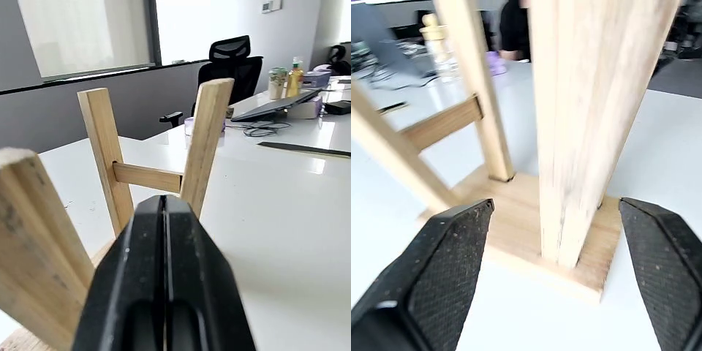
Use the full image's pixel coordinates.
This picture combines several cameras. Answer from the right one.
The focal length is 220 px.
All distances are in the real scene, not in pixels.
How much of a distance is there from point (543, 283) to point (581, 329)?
5.4 cm

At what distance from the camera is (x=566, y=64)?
0.260ft

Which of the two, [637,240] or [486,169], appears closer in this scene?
[637,240]

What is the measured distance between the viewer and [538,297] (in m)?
0.211

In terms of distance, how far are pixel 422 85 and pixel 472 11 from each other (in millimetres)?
709

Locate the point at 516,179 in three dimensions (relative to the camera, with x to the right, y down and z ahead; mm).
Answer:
(-15, 6, 334)

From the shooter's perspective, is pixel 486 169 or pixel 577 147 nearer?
pixel 577 147

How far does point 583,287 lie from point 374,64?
1.277m

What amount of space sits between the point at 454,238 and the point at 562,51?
7.1cm

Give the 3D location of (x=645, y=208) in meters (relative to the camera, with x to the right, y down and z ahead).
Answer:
(0.044, 0.012, 0.077)

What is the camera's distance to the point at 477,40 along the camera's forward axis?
0.217 m

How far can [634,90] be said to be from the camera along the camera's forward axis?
0.248 ft

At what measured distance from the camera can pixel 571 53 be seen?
3.00 inches

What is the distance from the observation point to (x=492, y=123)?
27.2cm

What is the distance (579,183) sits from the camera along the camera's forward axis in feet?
0.372

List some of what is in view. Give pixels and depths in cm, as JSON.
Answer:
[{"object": "leg", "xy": [594, 109], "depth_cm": 8.4}]

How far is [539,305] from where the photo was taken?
204mm

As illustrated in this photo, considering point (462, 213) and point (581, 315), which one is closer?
point (462, 213)
